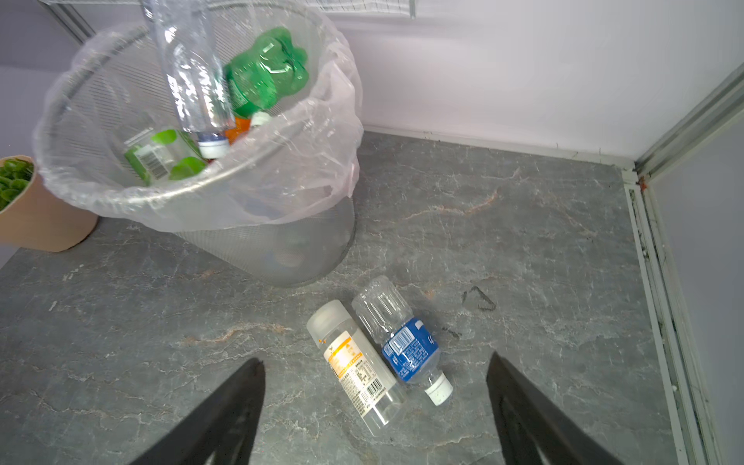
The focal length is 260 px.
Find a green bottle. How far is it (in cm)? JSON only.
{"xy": [267, 74], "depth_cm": 30.0}
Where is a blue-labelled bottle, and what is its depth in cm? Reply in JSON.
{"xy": [412, 351], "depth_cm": 32.1}
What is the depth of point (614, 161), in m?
0.510
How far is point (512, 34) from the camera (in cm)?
40.0
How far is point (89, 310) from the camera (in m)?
0.444
